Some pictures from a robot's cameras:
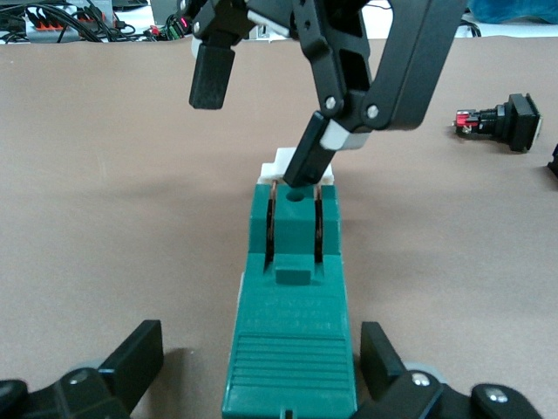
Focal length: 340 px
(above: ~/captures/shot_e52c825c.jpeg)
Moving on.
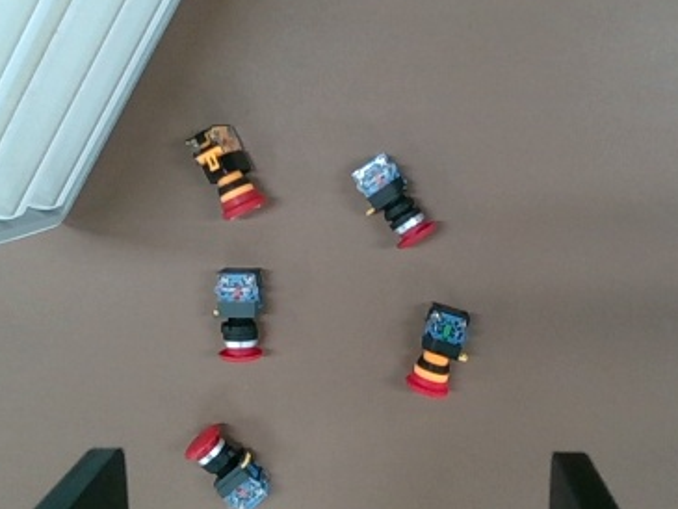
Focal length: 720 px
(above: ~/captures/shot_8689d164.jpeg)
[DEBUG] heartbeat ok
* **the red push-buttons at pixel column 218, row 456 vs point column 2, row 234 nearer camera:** Point column 2, row 234
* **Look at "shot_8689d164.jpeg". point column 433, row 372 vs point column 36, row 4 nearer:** Point column 36, row 4
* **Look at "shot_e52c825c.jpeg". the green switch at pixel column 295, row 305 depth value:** 13.1 cm
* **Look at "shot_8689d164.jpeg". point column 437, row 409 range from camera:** 64.9 cm
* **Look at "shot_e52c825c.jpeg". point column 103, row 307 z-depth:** 16.8 cm
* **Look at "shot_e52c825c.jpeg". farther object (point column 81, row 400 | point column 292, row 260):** Point column 292, row 260
